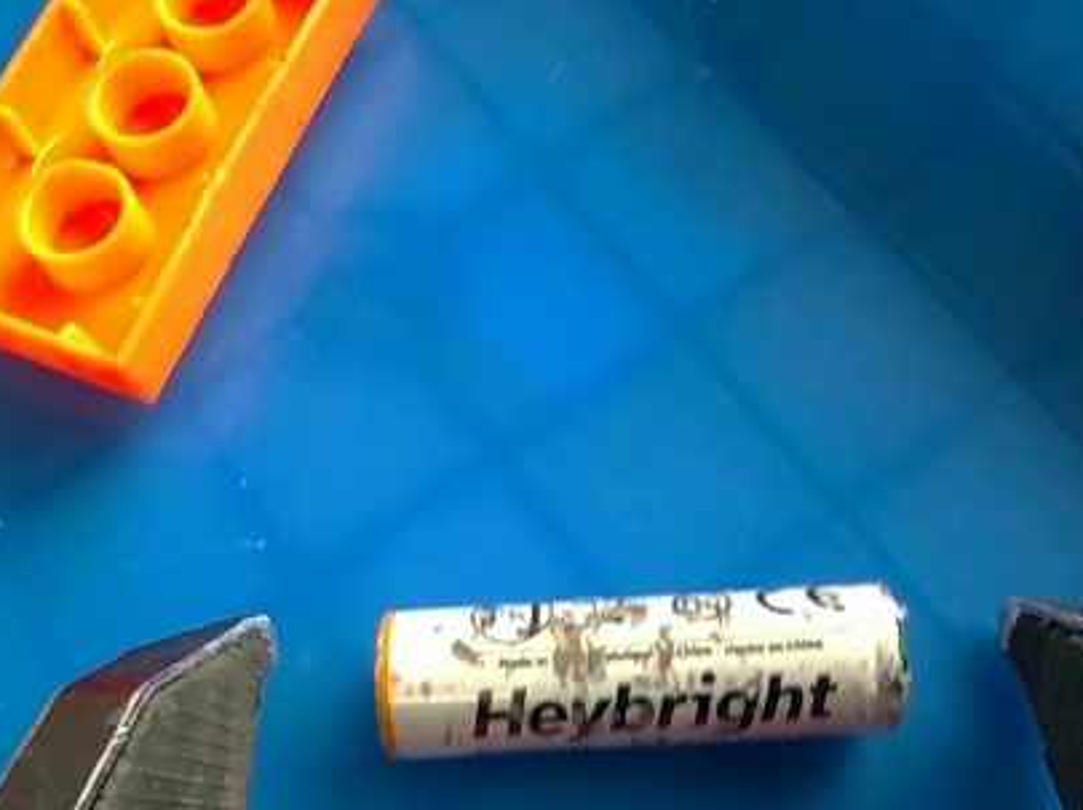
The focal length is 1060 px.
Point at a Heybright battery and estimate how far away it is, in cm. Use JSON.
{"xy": [643, 672], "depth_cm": 9.0}
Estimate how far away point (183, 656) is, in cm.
8.2
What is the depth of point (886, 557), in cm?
10.5
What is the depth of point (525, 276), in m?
0.117
